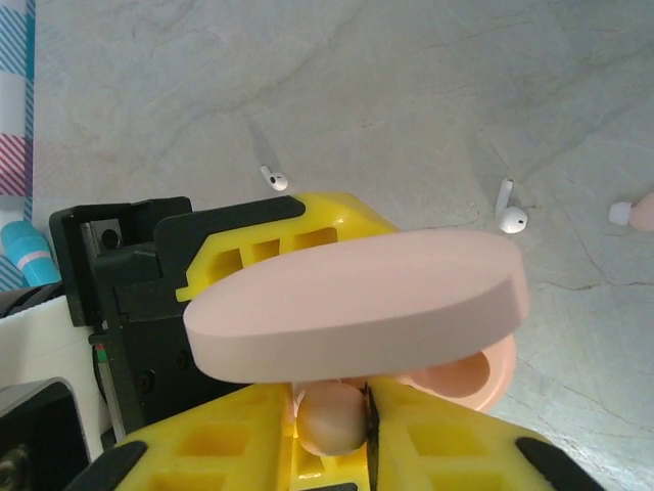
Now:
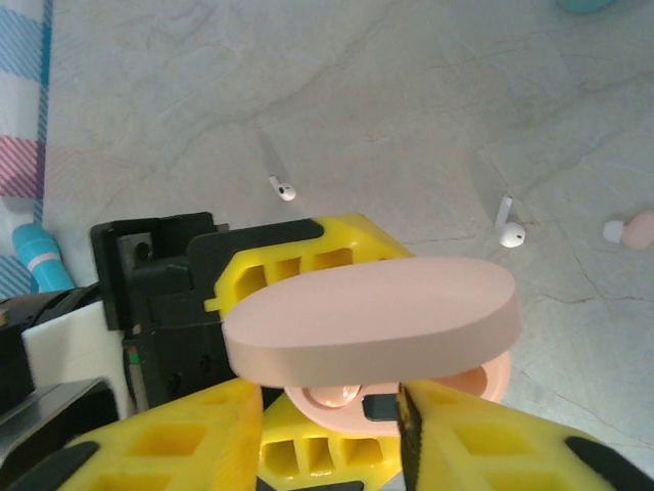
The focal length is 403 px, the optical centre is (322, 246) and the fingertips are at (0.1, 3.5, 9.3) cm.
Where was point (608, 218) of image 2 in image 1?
[615, 200]
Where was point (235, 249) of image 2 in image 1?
[207, 231]
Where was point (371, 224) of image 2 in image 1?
[358, 202]
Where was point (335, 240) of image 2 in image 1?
[318, 219]
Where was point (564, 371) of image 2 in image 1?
[570, 361]
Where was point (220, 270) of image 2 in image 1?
[191, 255]
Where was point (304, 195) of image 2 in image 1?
[296, 185]
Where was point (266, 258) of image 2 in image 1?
[242, 240]
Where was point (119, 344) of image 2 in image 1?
[86, 340]
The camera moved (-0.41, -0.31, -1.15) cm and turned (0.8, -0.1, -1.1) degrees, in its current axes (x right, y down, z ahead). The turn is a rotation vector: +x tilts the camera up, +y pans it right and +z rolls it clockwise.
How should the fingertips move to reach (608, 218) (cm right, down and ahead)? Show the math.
Same point in image 1: (615, 200)
Lens distortion: small
Corrected for the turn = (615, 200) rotated by (-0.8, 0.1, 1.1) degrees = (616, 211)
Disparity in x = 616 - 608 = 8 px, too small to triangulate
Depth by eye: about 23.0 cm
Right of the camera: about 16.6 cm
Down from the camera: about -1.6 cm
From the fingertips = (right, down, depth) - fingertips = (16.6, -1.6, 23.0) - (0.1, 3.5, 9.3) = (16.5, -5.1, 13.7) cm
Between the fingers? no
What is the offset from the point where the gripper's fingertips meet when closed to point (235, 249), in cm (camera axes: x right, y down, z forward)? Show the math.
Same point in image 1: (207, 231)
Lens distortion: small
Corrected for the turn = (207, 231) rotated by (-0.8, 0.1, 1.1) degrees = (208, 234)
Disparity in x = 208 - 235 = -27 px
Pixels from centre = 208 - 322 = -114 px
Depth = (focal length * move right - pixels from centre * move ahead) / disparity = (403 * (-0.41) - (-114) * (-1.15)) / (-27) = (-165.23 - 131.1) / (-27) = -296.33 / (-27) = 11.0 cm
Right of the camera = (x - centre x) * depth / focal length = (235 - 322) * 11.0 / 403 = -2.4 cm
Down from the camera = (y - centre y) * depth / focal length = (249 - 246) * 11.0 / 403 = 0.1 cm
From the fingertips = (right, down, depth) - fingertips = (-2.4, 0.1, 11.0) - (0.1, 3.5, 9.3) = (-2.5, -3.4, 1.7) cm
Between the fingers? no
